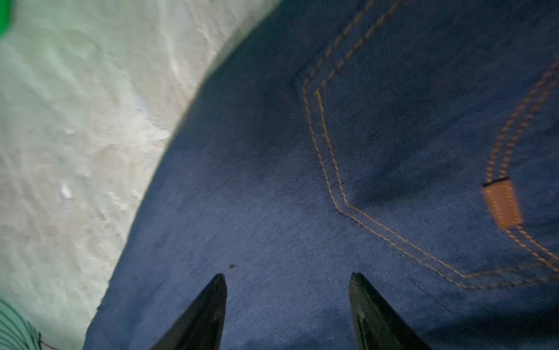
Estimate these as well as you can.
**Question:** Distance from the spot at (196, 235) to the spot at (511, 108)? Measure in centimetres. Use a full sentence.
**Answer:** Between the spot at (511, 108) and the spot at (196, 235), the distance is 20.6 cm.

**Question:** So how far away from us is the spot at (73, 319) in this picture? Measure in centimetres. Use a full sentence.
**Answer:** Seen from the camera, the spot at (73, 319) lies at a depth of 37.7 cm.

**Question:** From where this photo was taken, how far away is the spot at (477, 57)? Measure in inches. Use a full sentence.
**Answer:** The spot at (477, 57) appears at a camera distance of 3.2 in.

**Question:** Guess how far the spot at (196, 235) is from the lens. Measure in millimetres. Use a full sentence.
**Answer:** From where the picture was taken, the spot at (196, 235) is about 166 mm away.

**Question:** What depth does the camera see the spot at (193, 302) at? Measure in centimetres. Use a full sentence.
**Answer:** From where the picture was taken, the spot at (193, 302) is about 7.7 cm away.

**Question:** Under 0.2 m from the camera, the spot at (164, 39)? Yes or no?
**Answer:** yes

